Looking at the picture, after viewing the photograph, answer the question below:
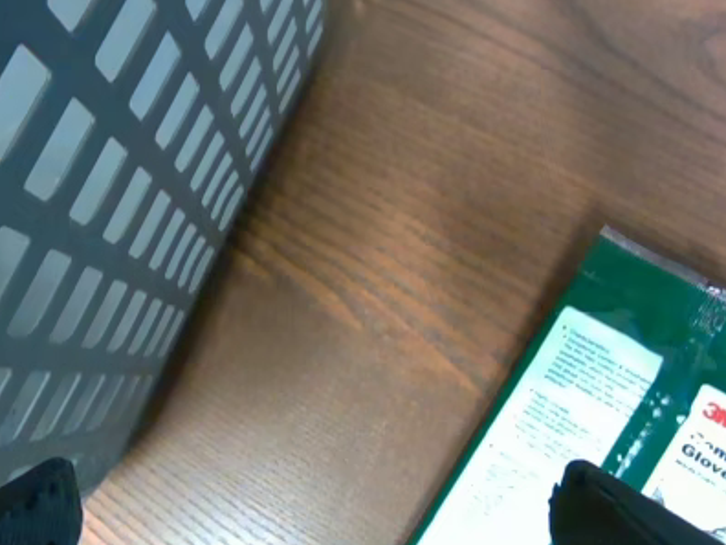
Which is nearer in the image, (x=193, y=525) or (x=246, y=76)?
(x=246, y=76)

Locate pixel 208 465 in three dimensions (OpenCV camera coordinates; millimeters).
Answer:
(-89, 110, 331)

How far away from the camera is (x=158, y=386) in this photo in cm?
34.3

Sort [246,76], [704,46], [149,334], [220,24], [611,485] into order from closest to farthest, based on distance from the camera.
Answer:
[611,485] < [220,24] < [246,76] < [149,334] < [704,46]

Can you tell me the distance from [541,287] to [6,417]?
0.274 m

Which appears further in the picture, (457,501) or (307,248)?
(307,248)

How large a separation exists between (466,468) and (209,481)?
143mm

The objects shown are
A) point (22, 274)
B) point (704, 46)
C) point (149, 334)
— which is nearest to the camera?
point (22, 274)

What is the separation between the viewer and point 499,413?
30.0 cm

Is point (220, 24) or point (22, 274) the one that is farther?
point (220, 24)

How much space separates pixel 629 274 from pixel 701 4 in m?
0.195

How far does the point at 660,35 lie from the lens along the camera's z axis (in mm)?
379

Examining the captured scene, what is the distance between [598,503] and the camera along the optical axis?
83 mm

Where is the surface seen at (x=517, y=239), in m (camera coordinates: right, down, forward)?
(0.088, -0.019, 0.354)

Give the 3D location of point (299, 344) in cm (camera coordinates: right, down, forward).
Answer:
(-3.8, 4.2, 34.5)

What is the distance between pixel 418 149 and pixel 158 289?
0.183 metres

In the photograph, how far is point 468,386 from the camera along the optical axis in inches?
13.21

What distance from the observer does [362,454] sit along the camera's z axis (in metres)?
0.329

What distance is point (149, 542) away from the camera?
32.3 cm

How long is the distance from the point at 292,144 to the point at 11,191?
24.7 cm

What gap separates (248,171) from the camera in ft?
1.060

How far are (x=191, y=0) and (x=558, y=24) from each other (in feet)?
0.907

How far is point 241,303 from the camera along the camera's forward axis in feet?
1.154
